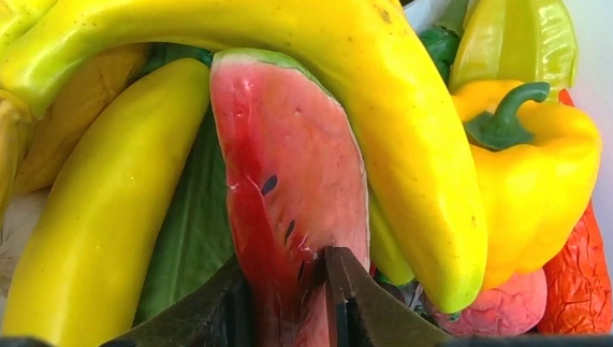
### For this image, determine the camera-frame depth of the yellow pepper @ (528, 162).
164 millimetres

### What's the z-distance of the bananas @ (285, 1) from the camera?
107 millimetres

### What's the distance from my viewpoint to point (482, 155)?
165 millimetres

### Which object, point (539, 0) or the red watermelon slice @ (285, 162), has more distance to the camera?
point (539, 0)

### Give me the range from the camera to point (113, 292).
126 millimetres

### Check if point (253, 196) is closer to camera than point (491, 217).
yes

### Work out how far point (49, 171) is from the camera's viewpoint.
145 millimetres

